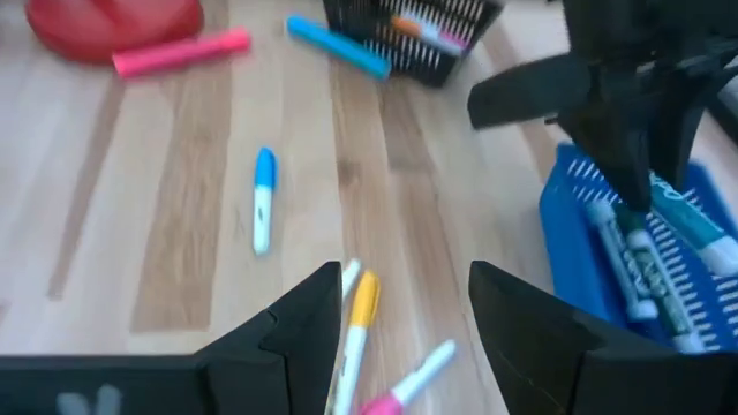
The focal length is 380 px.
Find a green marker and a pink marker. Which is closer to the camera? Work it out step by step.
Green marker: at (675, 318), depth: about 24.5 cm
Pink marker: at (170, 55), depth: about 33.2 cm
Depths: 24.5 < 33.2
Closer: green marker
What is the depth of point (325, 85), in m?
0.352
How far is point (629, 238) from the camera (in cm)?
27.8
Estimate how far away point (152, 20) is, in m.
0.337
